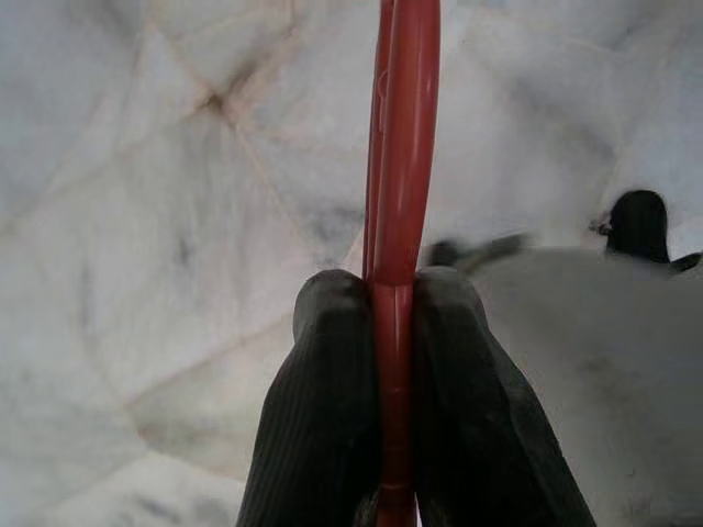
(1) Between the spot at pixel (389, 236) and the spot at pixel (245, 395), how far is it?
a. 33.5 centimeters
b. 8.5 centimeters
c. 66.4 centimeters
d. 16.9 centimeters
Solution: c
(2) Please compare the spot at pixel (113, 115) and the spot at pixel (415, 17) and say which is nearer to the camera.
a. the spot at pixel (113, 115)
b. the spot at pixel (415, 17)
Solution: b
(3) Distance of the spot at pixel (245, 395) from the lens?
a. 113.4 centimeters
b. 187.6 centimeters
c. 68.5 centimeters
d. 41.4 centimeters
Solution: c
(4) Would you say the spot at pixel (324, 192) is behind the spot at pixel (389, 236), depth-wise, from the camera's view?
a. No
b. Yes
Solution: b
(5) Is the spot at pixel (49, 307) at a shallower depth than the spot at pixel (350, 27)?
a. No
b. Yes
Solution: a
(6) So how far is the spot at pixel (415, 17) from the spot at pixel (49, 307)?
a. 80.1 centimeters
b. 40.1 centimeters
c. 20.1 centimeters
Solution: a
